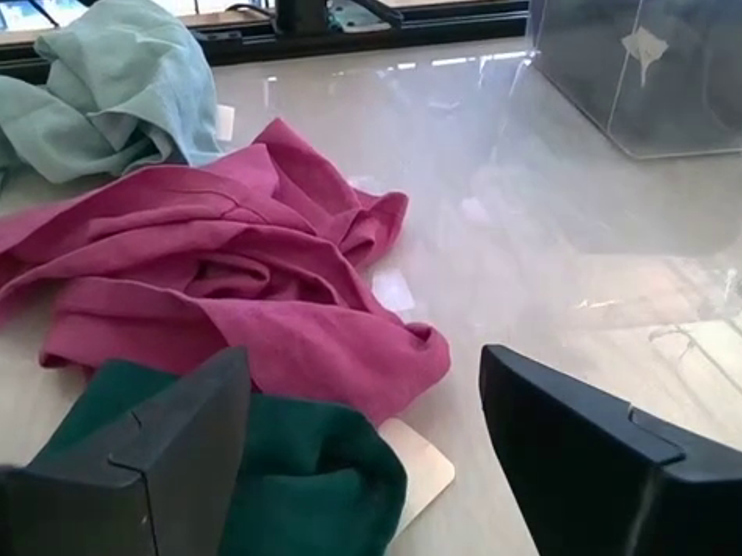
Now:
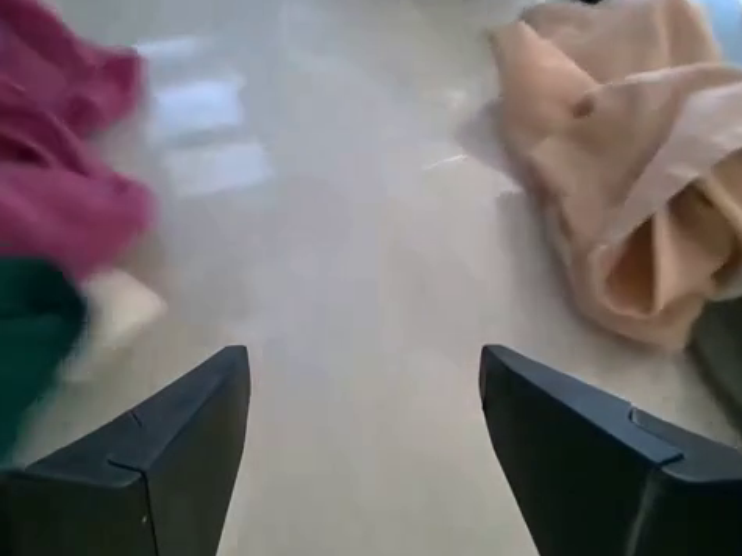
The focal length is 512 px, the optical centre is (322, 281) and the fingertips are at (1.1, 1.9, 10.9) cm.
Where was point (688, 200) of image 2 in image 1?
out of view
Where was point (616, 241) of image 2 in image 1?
out of view
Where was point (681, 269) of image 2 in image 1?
out of view
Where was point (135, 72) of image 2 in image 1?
[401, 213]
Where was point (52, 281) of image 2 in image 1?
[358, 427]
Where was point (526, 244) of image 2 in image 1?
out of view
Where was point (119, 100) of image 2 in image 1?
[386, 243]
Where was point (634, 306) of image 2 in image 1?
out of view
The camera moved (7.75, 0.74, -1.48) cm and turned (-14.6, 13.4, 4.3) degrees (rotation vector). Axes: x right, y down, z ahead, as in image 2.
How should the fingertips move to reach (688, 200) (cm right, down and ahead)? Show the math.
Same point in image 1: out of view, so can't triangulate
Estimated depth ≈ 20.2 cm
Right of the camera ≈ 14.6 cm
Down from the camera ≈ -3.2 cm
Offset = (right, down, depth) - fingertips = (14.6, -3.2, 20.2) - (1.1, 1.9, 10.9) = (13.5, -5.1, 9.3) cm
Between the fingers? no
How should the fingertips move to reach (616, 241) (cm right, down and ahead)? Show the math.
Same point in image 1: out of view, so can't triangulate
Estimated depth ≈ 20.9 cm
Right of the camera = (x - centre x) · depth / focal length = (616 - 322) · 20.9 / 512 = 12.0 cm
Down from the camera = (y - centre y) · depth / focal length = (241 - 281) · 20.9 / 512 = -1.6 cm
Offset = (right, down, depth) - fingertips = (12.0, -1.6, 20.9) - (1.1, 1.9, 10.9) = (10.9, -3.5, 10.0) cm
Between the fingers? no
